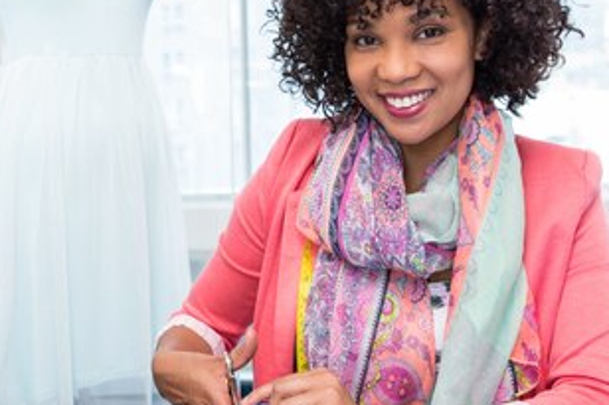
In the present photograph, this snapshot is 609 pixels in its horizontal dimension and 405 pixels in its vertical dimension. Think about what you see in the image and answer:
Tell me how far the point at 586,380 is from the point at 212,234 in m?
2.37

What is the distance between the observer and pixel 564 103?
345cm

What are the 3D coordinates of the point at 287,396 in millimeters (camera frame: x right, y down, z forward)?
(-20, 219, 1079)

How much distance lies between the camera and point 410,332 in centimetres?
134

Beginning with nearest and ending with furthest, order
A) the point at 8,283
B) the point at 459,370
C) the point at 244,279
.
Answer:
1. the point at 459,370
2. the point at 244,279
3. the point at 8,283

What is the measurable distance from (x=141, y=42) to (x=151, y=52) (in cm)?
127

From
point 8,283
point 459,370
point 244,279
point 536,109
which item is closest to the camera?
point 459,370

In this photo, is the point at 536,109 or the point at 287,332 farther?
the point at 536,109

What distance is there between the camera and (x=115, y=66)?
2.24m

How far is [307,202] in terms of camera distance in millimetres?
1411

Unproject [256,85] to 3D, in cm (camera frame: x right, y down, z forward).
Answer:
(-17, -40, 328)

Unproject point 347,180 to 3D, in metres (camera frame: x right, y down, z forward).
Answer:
(0.06, -0.03, 1.39)

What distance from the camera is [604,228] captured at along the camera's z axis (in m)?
1.31

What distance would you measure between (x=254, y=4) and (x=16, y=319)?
162cm

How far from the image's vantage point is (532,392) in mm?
1287

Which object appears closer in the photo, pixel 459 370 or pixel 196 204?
pixel 459 370

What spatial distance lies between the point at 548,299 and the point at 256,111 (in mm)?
2095

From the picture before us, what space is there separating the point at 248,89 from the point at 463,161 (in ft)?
6.56

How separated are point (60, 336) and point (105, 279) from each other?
171 mm

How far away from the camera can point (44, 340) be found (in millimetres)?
2188

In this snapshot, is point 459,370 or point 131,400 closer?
point 459,370

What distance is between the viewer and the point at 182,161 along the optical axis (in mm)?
3671

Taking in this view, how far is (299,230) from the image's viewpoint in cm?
142
